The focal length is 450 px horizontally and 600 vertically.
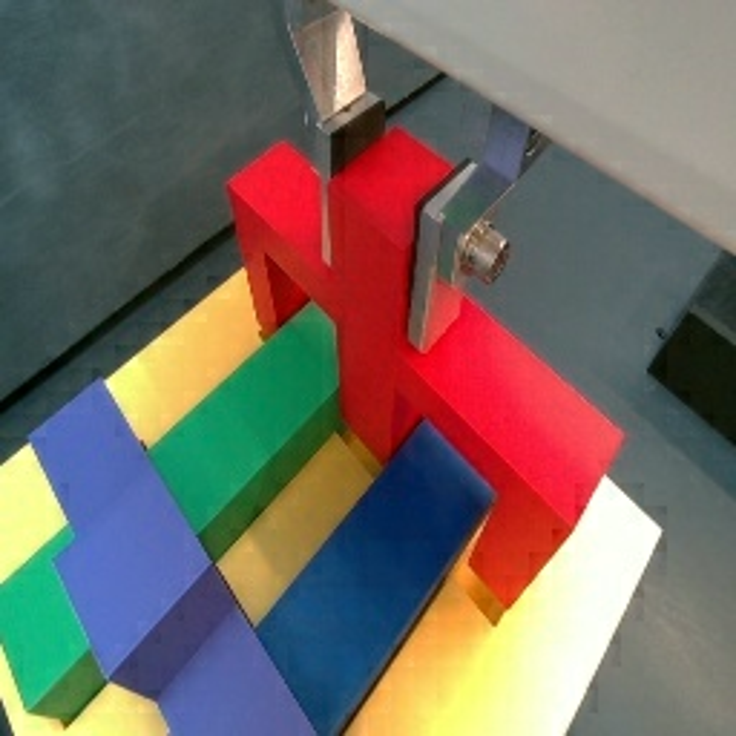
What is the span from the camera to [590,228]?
365 millimetres

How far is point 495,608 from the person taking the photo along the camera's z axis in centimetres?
18.9

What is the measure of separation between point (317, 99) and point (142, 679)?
0.127 meters

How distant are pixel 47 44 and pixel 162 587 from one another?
0.948 feet

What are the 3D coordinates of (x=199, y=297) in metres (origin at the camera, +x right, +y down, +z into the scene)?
(-0.115, -0.040, 0.325)

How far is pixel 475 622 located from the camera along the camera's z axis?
0.183m

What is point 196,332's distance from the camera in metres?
0.244

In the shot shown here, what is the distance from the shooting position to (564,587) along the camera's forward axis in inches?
7.44

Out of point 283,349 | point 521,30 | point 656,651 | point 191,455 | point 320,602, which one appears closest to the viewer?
point 521,30

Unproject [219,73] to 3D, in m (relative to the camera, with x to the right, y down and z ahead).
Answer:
(-0.104, -0.167, 0.334)

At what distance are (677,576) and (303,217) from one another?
24.5 cm

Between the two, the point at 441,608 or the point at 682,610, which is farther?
the point at 682,610

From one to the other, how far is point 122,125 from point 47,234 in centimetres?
7.3

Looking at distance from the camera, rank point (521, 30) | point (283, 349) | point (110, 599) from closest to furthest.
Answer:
point (521, 30)
point (110, 599)
point (283, 349)

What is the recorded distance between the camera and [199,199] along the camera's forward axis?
13.09 inches

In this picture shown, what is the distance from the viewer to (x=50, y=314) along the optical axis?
0.943 ft

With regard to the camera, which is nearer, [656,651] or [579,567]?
[579,567]

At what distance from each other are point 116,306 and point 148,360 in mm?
97

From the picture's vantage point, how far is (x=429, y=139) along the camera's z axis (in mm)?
413

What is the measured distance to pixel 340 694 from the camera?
14.8 cm

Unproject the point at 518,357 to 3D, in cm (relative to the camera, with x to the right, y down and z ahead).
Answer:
(5.0, -0.3, 14.2)

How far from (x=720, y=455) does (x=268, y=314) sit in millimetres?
281
